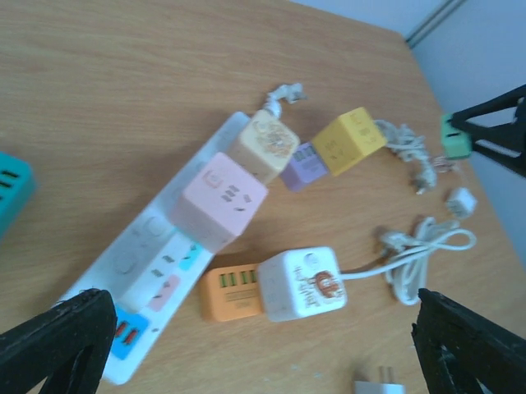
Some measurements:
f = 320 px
(1) If a tracker's offset is estimated x minus true x (rightward positive), and it put the estimate on the yellow cube at x=353, y=137 when the truth was the long white power strip at x=150, y=242, is the offset positive or negative?
(A) negative
(B) positive
Solution: B
(2) Which way does the pink cube at x=216, y=207 slide in the picture if it's pulled away from the yellow cube at x=353, y=137, right or left?
(A) right
(B) left
Solution: B
(3) Which should a helper touch first if told to work through the objects from right to left in this photo, the teal power strip at x=17, y=180 or the long white power strip at x=150, y=242?
(A) the long white power strip
(B) the teal power strip
Solution: A
(4) When a scanner sweeps this picture from top to bottom, does it reach the long white power strip at x=150, y=242 earlier than the teal power strip at x=17, y=180?
(A) no
(B) yes
Solution: A
(5) Using screen coordinates where y increases downward, is the dy needed to move a cursor from the teal power strip at x=17, y=180 to the long white power strip at x=150, y=242 positive or negative?
(A) positive
(B) negative
Solution: A
(6) Which of the yellow cube at x=353, y=137 or the teal power strip at x=17, y=180 would a ball rolled straight from the camera at constant speed take longer to hit, if aimed at each in turn?
(A) the teal power strip
(B) the yellow cube
Solution: B
